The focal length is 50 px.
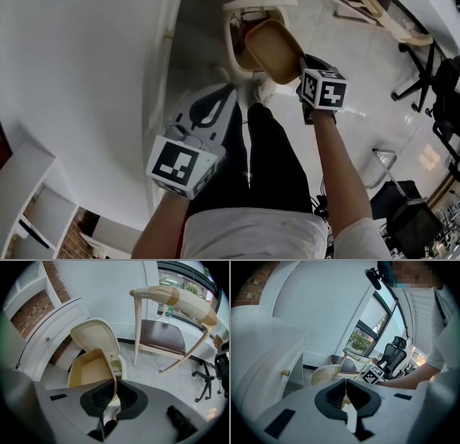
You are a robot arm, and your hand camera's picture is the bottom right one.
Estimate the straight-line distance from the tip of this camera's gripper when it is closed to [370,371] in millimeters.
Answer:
145

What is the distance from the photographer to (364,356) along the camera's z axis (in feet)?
4.83

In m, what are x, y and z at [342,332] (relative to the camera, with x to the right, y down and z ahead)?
(-0.039, -0.279, 0.715)

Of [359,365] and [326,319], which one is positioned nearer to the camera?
[326,319]

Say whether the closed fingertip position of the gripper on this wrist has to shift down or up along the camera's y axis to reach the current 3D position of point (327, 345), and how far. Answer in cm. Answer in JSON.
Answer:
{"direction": "up", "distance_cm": 15.7}

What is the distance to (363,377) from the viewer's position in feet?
0.74

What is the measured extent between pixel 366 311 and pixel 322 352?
1223 mm

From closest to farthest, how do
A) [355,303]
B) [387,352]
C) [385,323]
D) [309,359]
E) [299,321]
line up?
[299,321], [355,303], [309,359], [387,352], [385,323]

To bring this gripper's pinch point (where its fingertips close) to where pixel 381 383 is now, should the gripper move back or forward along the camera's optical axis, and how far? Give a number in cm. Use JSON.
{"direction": "forward", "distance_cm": 7.5}

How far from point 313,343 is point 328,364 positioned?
42.2 cm

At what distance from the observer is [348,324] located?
68.7 cm

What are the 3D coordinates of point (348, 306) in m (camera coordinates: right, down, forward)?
(0.041, -0.590, 0.561)

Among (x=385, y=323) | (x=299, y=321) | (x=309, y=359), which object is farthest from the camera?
(x=385, y=323)

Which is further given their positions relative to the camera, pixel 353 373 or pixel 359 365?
pixel 359 365

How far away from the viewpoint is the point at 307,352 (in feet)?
2.26

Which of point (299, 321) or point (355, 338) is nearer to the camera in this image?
point (299, 321)

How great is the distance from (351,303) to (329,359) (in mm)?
867

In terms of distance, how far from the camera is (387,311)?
0.96 m

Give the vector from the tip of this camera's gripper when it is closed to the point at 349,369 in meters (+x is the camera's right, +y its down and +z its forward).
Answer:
(0.043, 0.170, 0.561)

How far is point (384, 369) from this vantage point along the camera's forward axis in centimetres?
96.6

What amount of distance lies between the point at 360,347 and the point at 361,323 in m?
0.64

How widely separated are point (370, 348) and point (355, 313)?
1.06m

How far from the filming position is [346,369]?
661 millimetres

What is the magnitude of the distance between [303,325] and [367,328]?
1131 millimetres

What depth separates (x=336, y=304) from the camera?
513 millimetres

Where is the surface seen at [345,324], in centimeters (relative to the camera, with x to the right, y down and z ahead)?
(-0.4, -37.9, 66.9)

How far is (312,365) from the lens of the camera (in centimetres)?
80.9
